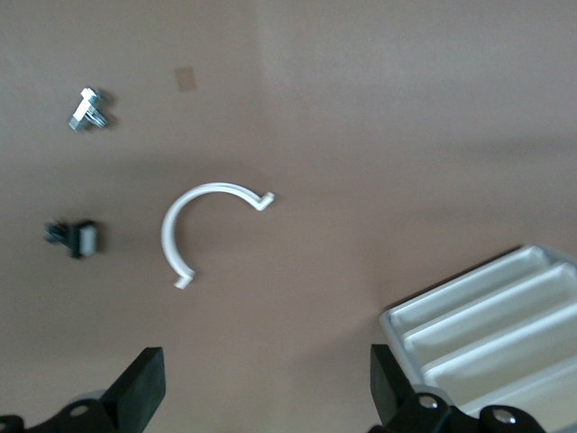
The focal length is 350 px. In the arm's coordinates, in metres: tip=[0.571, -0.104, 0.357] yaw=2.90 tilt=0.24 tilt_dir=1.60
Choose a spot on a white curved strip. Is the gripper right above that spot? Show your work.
White curved strip: at (257, 202)
Where the gripper would land: (266, 183)
Error right in the picture ~ -0.014 m
Error up in the picture ~ -0.021 m
Picture right, in the arm's axes = (cos(yaw), sin(yaw)) = (cos(2.90), sin(2.90)) = (-0.971, 0.239)
Picture up, in the arm's axes = (-sin(yaw), cos(yaw)) = (-0.239, -0.971)
Move = error right * picture right + error up * picture up = -0.014 * (-0.971, 0.239) + (-0.021) * (-0.239, -0.971) = (0.019, 0.017) m
Target = tip + move = (0.571, -0.104) + (0.019, 0.017) = (0.590, -0.087) m
Length of the move = sqrt(0.019**2 + 0.017**2) = 0.025 m
Lined up (within 0.02 m)? 0.025 >= 0.02, so no
